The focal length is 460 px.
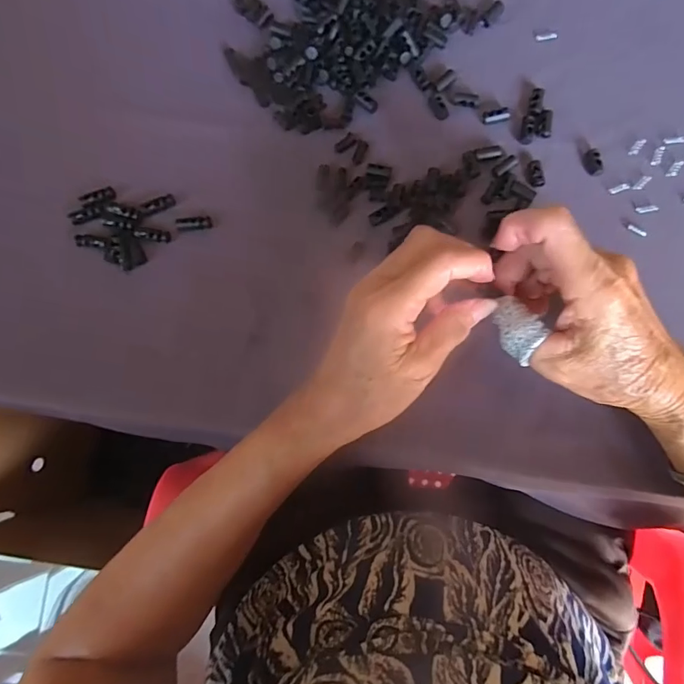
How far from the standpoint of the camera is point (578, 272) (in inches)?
8.58

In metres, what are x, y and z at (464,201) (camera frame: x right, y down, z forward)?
(0.092, -0.102, 0.332)

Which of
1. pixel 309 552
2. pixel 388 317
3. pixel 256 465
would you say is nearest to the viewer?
pixel 388 317

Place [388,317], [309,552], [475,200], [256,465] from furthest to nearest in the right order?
[309,552] > [475,200] > [256,465] > [388,317]

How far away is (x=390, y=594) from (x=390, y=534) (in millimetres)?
52

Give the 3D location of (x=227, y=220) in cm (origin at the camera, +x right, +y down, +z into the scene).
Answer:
(-8.2, -9.0, 36.2)

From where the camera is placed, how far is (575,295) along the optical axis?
0.222 meters

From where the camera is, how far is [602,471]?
31.1 centimetres

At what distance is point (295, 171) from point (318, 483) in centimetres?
32.8

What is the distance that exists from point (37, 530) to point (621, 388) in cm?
89.0

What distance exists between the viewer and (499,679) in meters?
0.241

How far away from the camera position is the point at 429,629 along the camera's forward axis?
27.1 centimetres

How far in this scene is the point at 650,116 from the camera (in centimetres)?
32.2

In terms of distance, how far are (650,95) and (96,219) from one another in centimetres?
42.8

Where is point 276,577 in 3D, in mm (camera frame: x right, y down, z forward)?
(-49, 189, 363)

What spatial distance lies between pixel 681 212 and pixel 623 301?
155 mm

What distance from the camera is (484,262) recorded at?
243 mm

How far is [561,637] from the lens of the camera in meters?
0.289

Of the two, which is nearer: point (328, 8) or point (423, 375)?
point (423, 375)

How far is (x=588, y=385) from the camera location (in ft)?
0.780

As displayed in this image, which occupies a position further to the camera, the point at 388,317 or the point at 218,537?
the point at 218,537

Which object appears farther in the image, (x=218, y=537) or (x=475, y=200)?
(x=475, y=200)

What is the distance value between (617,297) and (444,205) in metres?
0.153
